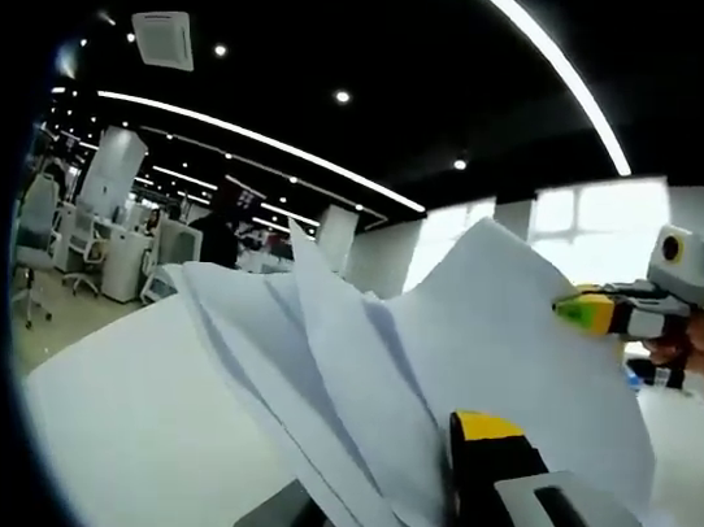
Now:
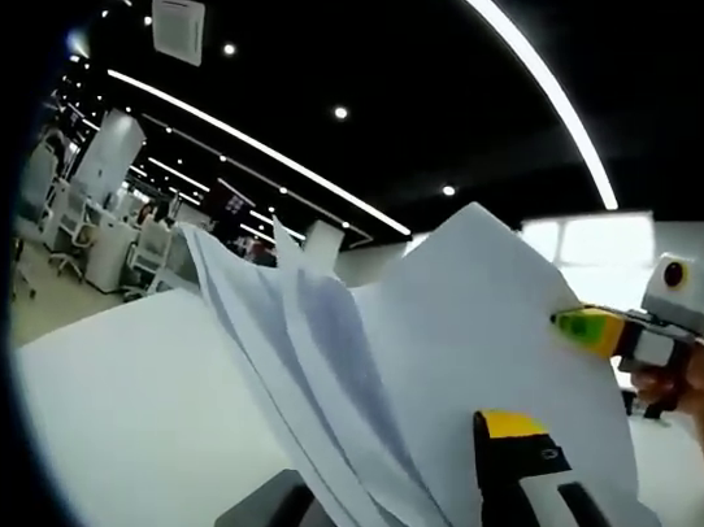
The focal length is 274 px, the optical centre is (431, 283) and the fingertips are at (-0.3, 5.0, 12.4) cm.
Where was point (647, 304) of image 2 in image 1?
[651, 274]
